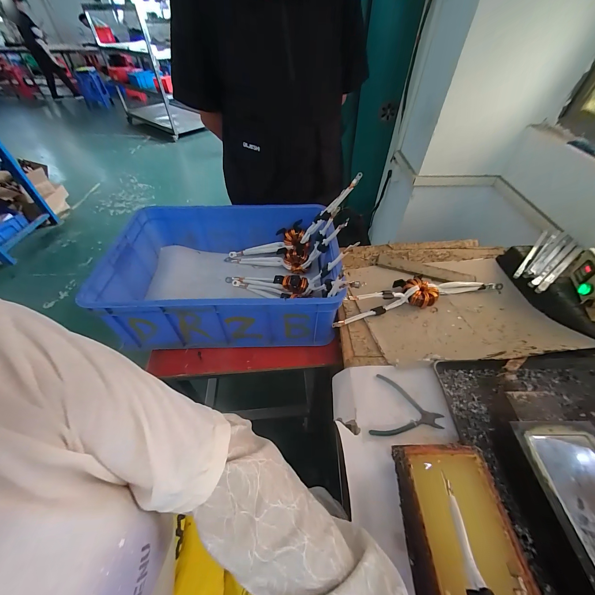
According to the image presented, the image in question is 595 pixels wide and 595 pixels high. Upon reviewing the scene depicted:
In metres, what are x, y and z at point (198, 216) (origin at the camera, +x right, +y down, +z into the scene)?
(-0.336, -0.274, 0.882)

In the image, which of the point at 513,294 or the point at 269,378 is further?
the point at 269,378

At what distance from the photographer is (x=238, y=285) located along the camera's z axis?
2.919 ft

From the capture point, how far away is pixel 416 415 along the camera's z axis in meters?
0.53

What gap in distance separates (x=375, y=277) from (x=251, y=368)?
1.606ft

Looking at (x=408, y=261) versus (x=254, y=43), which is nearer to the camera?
(x=254, y=43)

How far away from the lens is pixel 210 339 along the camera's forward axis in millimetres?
719

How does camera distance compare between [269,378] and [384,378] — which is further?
[269,378]

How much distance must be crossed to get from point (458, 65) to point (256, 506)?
4.607 ft

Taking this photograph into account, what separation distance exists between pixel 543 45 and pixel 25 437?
157.5 cm

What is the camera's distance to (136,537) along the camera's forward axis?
0.20 m

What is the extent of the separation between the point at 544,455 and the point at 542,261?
23.77 inches

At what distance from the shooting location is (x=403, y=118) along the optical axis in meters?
1.52

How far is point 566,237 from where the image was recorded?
86.8cm

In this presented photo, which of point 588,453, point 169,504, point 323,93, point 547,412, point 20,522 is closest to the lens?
point 20,522

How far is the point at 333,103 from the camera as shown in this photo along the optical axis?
32.77 inches

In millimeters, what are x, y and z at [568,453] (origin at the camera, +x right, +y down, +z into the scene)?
(438, 252, 419)

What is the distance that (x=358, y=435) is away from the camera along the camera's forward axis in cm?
50.7

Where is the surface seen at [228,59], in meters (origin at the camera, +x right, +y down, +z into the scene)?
(-0.185, -0.635, 0.692)

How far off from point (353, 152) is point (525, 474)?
1536mm

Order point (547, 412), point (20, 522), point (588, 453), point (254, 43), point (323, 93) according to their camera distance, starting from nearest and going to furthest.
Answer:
point (20, 522) → point (588, 453) → point (547, 412) → point (254, 43) → point (323, 93)

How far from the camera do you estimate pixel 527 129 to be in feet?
3.77

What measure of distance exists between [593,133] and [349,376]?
135.0cm
